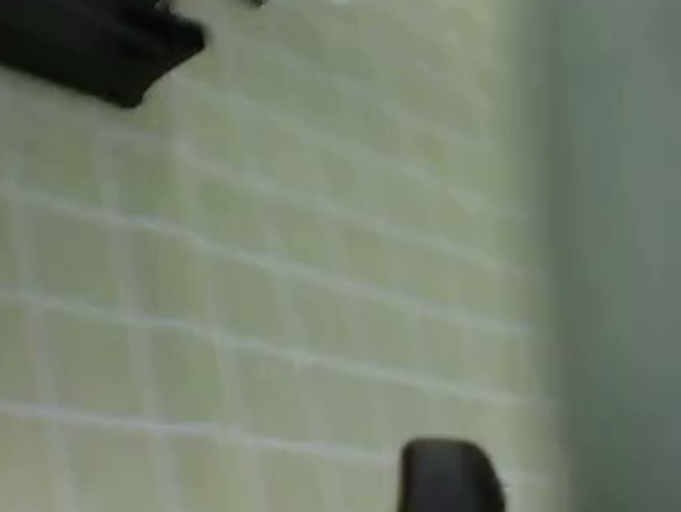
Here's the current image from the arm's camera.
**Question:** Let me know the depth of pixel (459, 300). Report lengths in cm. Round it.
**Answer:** ~77 cm.

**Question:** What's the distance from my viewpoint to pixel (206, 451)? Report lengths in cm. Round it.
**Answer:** ~55 cm.

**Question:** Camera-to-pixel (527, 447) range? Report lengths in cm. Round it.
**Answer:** ~75 cm.

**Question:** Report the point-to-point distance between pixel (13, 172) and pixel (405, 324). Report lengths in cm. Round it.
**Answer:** ~24 cm.

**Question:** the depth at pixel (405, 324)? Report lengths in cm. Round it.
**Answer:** ~71 cm.

